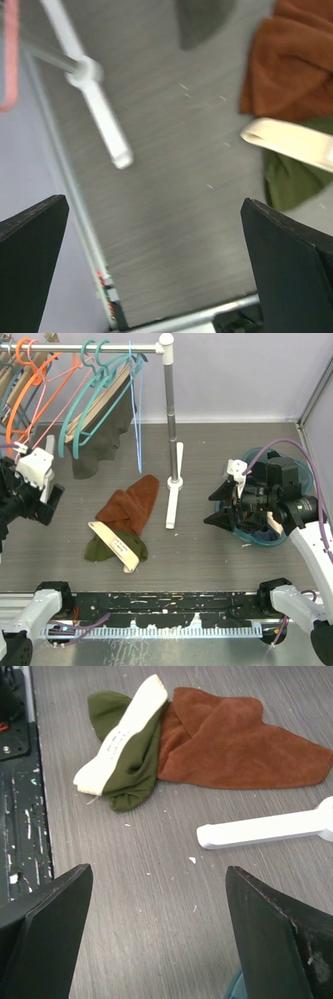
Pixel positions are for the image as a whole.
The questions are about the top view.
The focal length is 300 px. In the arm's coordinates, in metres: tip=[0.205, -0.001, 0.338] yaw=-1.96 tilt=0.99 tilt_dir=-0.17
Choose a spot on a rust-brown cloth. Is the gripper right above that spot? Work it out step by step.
Rust-brown cloth: pixel (310, 59)
Spot straight below the gripper: (226, 196)
Offset right in the picture ≈ 0.116 m
Offset up in the picture ≈ 0.173 m
Picture right, in the arm's axes = (cos(yaw), sin(yaw)) = (cos(-1.96), sin(-1.96)) = (-0.379, -0.925)
Picture up, in the arm's axes = (-sin(yaw), cos(yaw)) = (0.925, -0.379)
Move = offset right * picture right + offset up * picture up = 0.116 * (-0.379, -0.925) + 0.173 * (0.925, -0.379) = (0.116, -0.173) m
Goal = tip + move = (0.205, -0.001) + (0.116, -0.173) = (0.321, -0.174) m
Distance to move = sqrt(0.116^2 + (-0.173)^2) = 0.208 m
Lined up (within 0.02 m)? 0.208 >= 0.02, so no
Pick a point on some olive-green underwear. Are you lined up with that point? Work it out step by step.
Olive-green underwear: pixel (297, 179)
Spot straight below the gripper: (226, 196)
Offset right in the picture ≈ 0.097 m
Offset up in the picture ≈ 0.024 m
Picture right, in the arm's axes = (cos(yaw), sin(yaw)) = (cos(-1.96), sin(-1.96)) = (-0.379, -0.925)
Picture up, in the arm's axes = (-sin(yaw), cos(yaw)) = (0.925, -0.379)
Move = offset right * picture right + offset up * picture up = 0.097 * (-0.379, -0.925) + 0.024 * (0.925, -0.379) = (-0.015, -0.099) m
Goal = tip + move = (0.205, -0.001) + (-0.015, -0.099) = (0.190, -0.100) m
Distance to move = sqrt((-0.015)^2 + (-0.099)^2) = 0.100 m
Lined up (within 0.02 m)? 0.100 >= 0.02, so no
